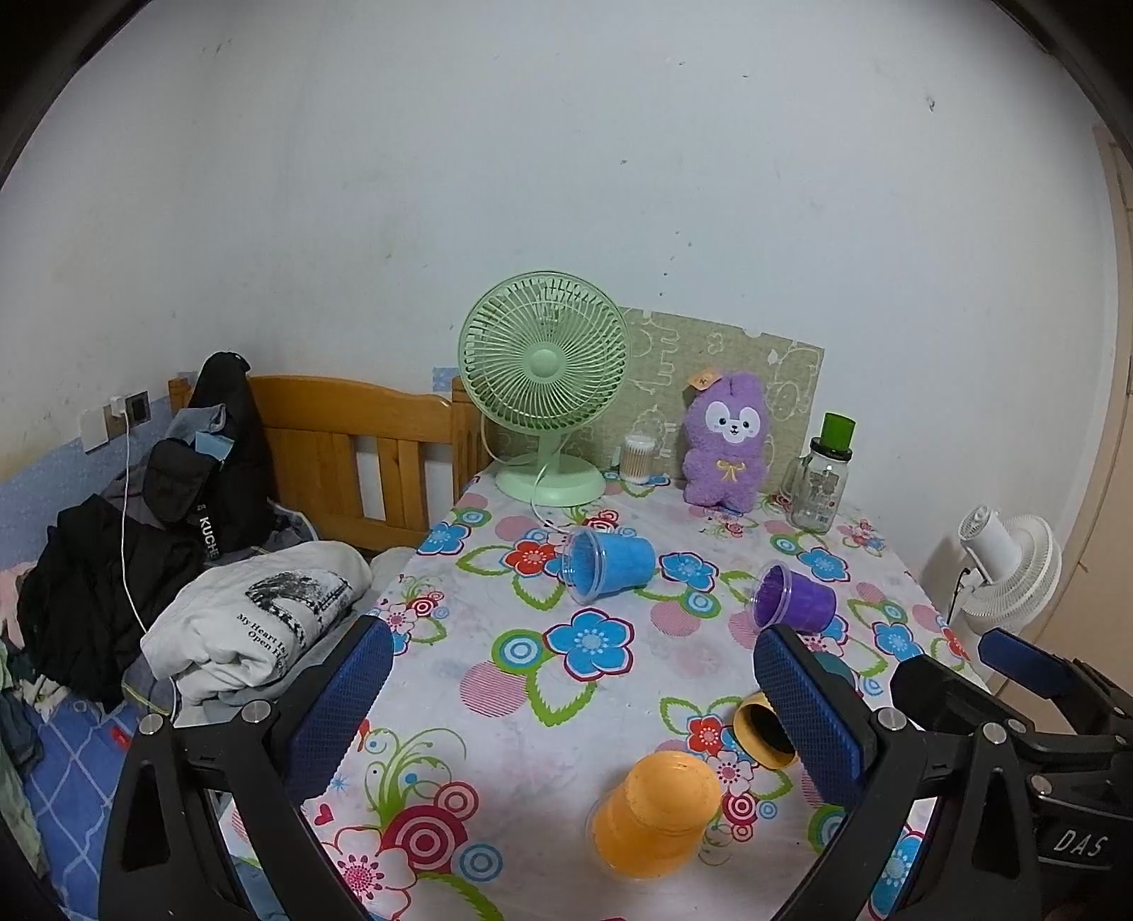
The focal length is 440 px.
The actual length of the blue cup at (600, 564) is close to 105 mm.
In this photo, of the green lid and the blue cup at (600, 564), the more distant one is the green lid.
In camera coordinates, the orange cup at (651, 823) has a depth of 166 mm.
